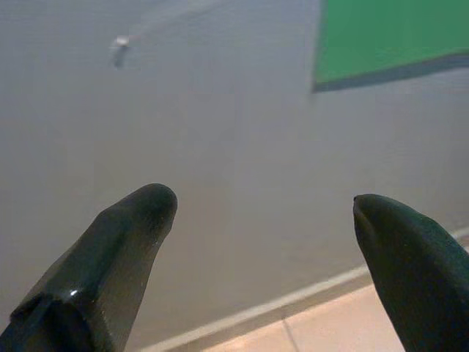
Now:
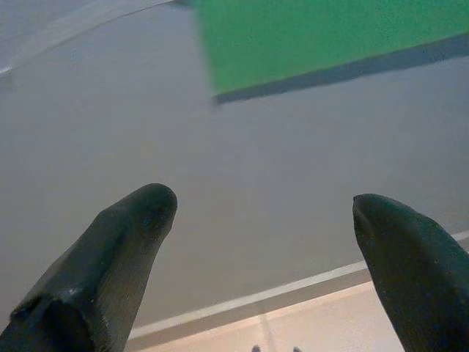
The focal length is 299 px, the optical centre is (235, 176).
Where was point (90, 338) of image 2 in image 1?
on the gripper
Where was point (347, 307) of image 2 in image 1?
[373, 312]
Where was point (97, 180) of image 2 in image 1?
[190, 187]
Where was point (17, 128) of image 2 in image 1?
[134, 130]
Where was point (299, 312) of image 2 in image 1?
[327, 319]
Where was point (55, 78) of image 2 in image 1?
[190, 77]
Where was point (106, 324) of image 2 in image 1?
on the gripper
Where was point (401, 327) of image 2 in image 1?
on the gripper
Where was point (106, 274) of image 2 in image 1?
on the gripper
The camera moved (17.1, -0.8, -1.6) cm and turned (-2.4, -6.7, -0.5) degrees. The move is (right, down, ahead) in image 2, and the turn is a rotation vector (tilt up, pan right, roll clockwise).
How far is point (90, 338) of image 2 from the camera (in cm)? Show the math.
Same point in image 1: it moves with the camera, so can't triangulate
Depth ≈ 6.0 cm
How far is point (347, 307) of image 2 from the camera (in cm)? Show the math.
Same point in image 1: (373, 312)
Lens distortion: small
Corrected for the turn = (373, 312) rotated by (2.4, 6.7, 0.5) degrees = (414, 307)
Shift in x = 414 - 347 = 67 px
Pixels from centre = 414 - 235 = 179 px
Depth = (focal length * move right - pixels from centre * move ahead) / shift = (299 * 17.1 - 179 * (-1.6)) / 67 = (5112.9 - (-286.4)) / 67 = 5399.3 / 67 = 80.6 cm
